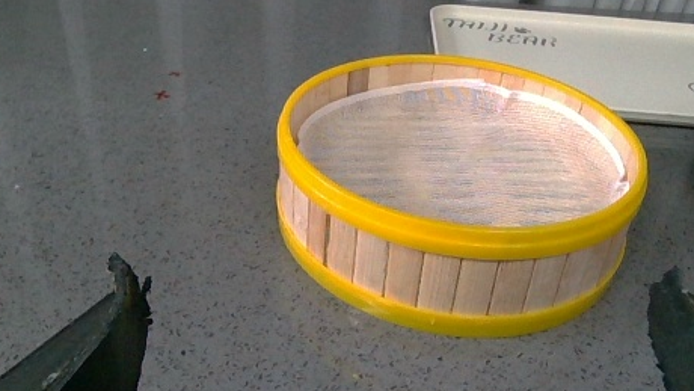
> The basket near (462, 236): left or right of the hand?
Right.
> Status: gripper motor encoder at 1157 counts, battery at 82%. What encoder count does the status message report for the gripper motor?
The gripper motor encoder is at 1157 counts.
> Along the gripper's pointing direction, how far is the fingertip plane from the basket near (462, 236)? No need to be exact.
Roughly 6 inches ahead of the tips.
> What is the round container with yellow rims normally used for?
Holding food or small items
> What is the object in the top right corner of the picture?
It is a white tray with dark lettering on it.
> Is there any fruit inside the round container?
No, the round container is empty.
